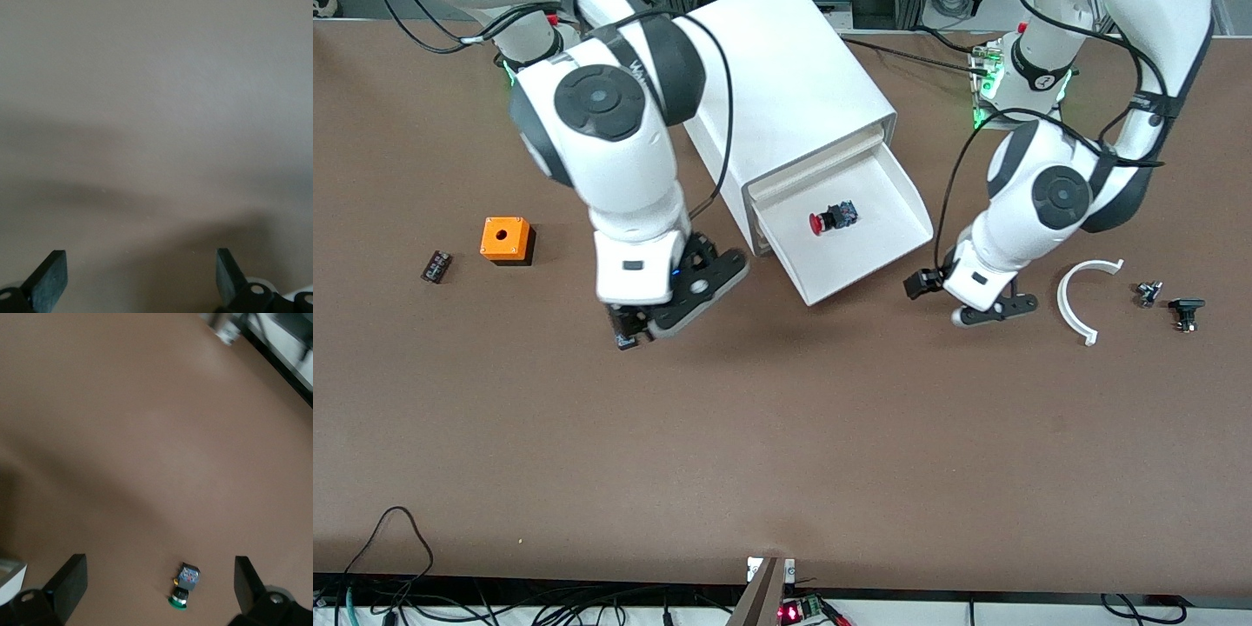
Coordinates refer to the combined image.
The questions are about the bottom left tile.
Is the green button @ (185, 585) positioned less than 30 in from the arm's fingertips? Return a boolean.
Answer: true
